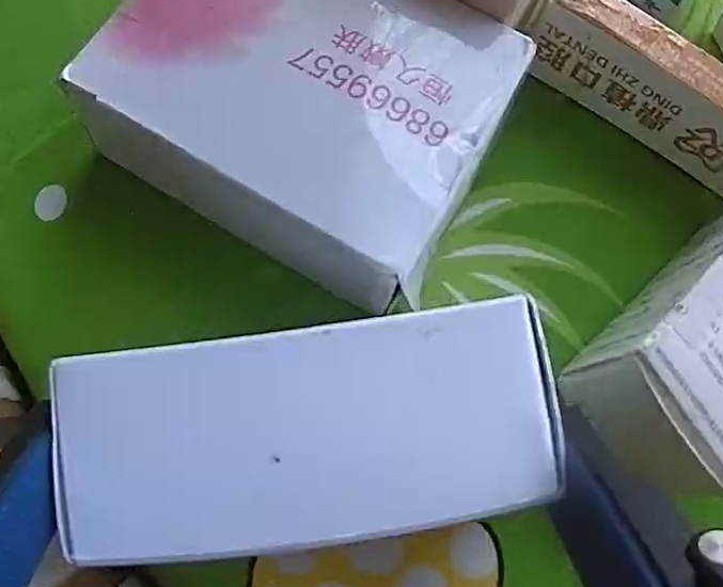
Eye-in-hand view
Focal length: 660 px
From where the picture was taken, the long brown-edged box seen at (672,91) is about 14.4 centimetres away.
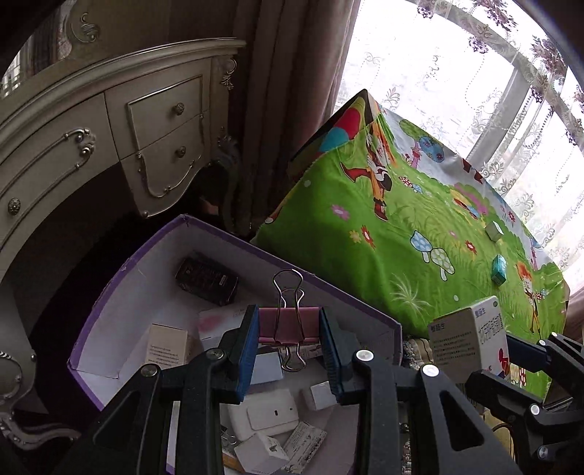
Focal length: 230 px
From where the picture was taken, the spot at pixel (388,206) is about 35.4 centimetres away.
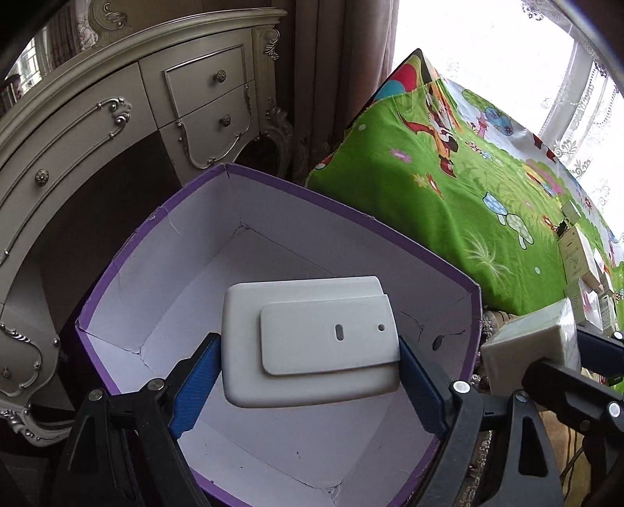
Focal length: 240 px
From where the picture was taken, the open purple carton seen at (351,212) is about 20.9 centimetres away.
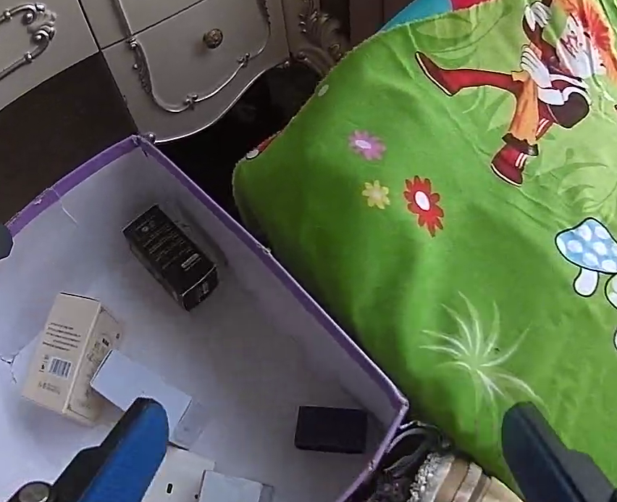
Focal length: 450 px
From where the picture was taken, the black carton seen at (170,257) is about 36.2 centimetres away.
